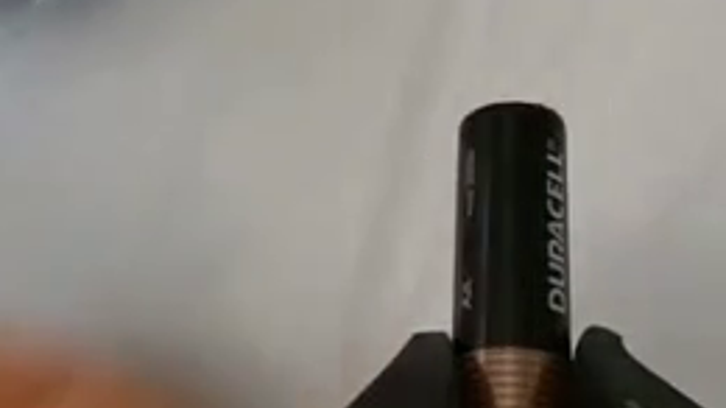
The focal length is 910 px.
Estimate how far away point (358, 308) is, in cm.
22.6
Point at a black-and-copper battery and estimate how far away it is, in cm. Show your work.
Location: (512, 247)
Edges: (456, 308), (568, 308)
Size in pixels = 568 − 456 = 112 px
Physical size ≈ 1.2 cm
Distance = focal length × physical size / size in pixels = 910 × 1.2 / 112 = 9.8 cm
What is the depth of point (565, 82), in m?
0.215
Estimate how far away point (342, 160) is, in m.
0.230
